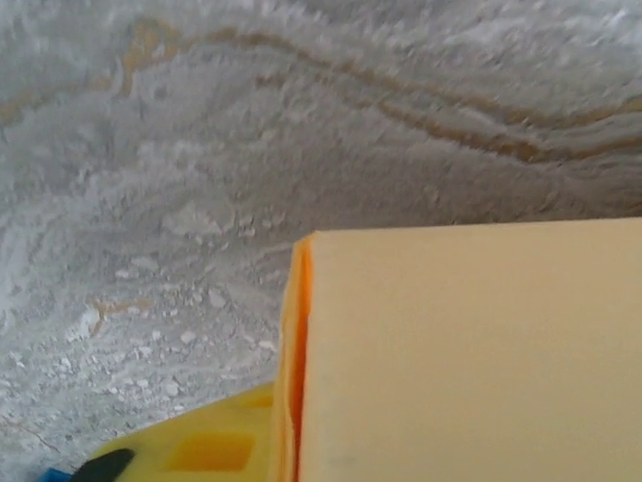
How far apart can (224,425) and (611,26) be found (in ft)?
0.272

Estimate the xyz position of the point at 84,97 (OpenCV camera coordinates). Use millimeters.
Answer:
(-39, -24, 77)

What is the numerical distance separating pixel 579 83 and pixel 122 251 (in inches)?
3.55

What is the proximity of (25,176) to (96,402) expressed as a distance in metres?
0.074

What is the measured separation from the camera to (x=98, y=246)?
0.097 metres

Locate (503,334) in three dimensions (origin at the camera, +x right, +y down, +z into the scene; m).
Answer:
(0.023, 0.012, 0.059)

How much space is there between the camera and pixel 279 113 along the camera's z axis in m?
0.077

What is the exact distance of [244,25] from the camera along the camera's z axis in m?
0.069

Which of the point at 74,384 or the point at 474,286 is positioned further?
the point at 74,384

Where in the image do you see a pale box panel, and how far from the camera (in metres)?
(500,370), 0.055 metres

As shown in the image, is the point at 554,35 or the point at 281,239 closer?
the point at 554,35

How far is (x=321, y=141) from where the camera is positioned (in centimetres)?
8.1

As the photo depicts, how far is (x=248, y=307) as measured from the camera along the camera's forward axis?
107mm

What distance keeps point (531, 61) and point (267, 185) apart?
1.91 inches

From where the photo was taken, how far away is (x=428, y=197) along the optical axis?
0.087 metres

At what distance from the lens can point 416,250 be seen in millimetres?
72

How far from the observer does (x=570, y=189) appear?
3.36 inches
